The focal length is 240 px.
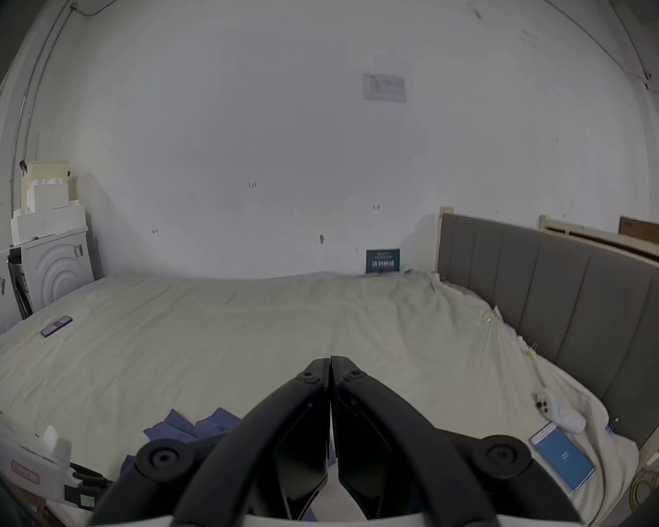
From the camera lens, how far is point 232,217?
3.765 feet

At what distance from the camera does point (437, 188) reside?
1.122 m

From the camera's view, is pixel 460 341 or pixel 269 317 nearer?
pixel 460 341

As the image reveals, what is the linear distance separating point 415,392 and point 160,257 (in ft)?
4.728

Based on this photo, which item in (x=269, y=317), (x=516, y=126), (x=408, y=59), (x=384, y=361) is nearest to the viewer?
(x=384, y=361)

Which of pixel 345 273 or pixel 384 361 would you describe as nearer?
pixel 384 361

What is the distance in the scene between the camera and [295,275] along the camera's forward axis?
118.2cm

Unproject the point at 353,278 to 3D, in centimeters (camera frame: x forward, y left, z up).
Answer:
(108.2, -11.2, -7.1)

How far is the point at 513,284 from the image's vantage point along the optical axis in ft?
1.791

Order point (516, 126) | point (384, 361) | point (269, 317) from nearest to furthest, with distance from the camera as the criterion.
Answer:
point (384, 361), point (269, 317), point (516, 126)

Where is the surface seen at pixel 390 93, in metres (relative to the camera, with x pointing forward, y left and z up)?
(0.990, -0.312, 0.874)

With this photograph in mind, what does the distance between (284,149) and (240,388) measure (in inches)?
40.72

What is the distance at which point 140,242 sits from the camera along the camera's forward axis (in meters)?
1.169

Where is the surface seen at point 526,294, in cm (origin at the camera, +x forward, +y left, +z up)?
(48.4, -51.9, -8.5)

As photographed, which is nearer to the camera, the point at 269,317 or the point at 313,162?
the point at 269,317

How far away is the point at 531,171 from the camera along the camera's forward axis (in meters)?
1.080

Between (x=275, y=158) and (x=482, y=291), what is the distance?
3.504ft

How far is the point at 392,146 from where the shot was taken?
106.8 centimetres

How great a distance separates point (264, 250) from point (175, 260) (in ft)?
1.861

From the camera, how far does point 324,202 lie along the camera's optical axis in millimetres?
1138

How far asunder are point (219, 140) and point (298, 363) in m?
1.126

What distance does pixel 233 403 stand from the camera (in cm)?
39.6

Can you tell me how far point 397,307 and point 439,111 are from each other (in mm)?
1050
